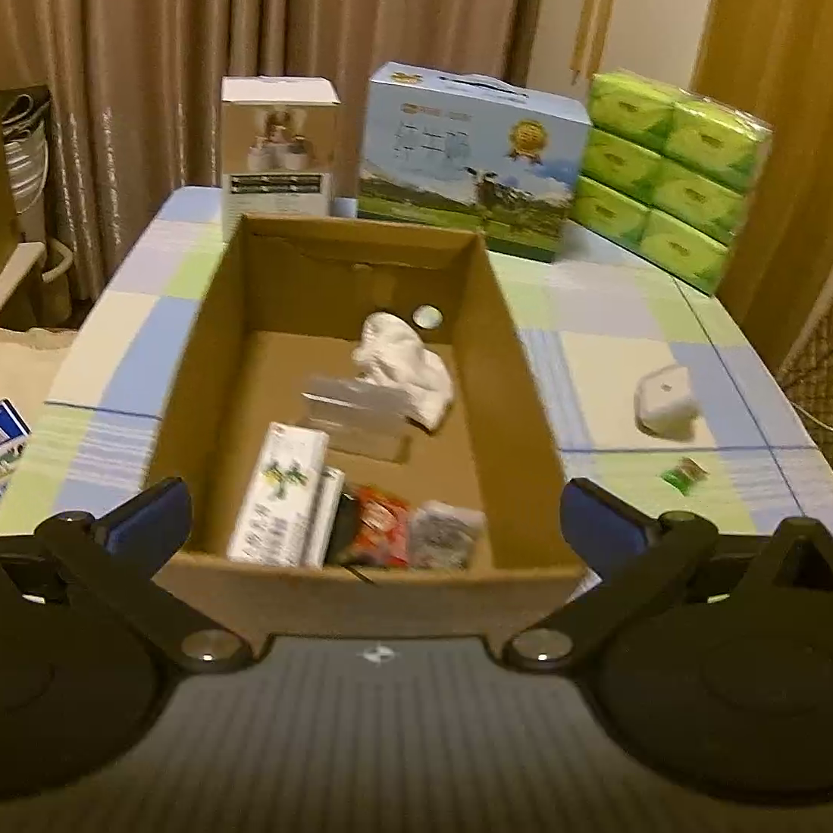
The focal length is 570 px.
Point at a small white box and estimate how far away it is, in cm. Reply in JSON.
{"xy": [272, 528], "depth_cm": 31.4}
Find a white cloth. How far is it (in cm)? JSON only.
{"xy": [390, 358], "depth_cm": 46.7}
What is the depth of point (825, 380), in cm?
83.4
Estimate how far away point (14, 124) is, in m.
1.135
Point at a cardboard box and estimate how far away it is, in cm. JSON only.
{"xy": [466, 152], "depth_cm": 65.9}
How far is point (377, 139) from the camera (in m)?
0.670
